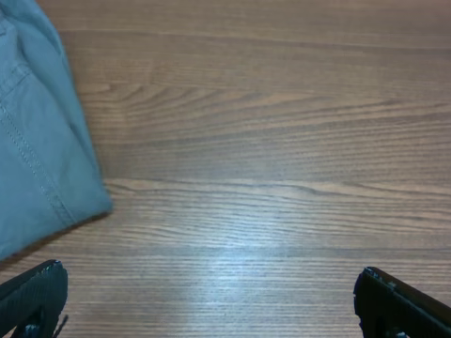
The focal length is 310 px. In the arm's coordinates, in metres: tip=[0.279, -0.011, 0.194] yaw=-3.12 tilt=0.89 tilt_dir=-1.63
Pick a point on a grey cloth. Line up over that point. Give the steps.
Grey cloth: pixel (15, 144)
Spot straight below the gripper: (188, 299)
Error right in the picture ≈ -0.153 m
Error up in the picture ≈ 0.114 m
Picture right, in the arm's axes = (cos(yaw), sin(yaw)) = (cos(-3.12), sin(-3.12)) = (-1.000, -0.022)
Picture up, in the arm's axes = (-sin(yaw), cos(yaw)) = (0.022, -1.000)
Move = error right * picture right + error up * picture up = -0.153 * (-1.000, -0.022) + 0.114 * (0.022, -1.000) = (0.156, -0.111) m
Target = tip + move = (0.279, -0.011) + (0.156, -0.111) = (0.435, -0.122) m
Distance to move = sqrt(0.156^2 + (-0.111)^2) = 0.191 m
Lined up already (within 0.02 m)? 0.191 >= 0.02, so no
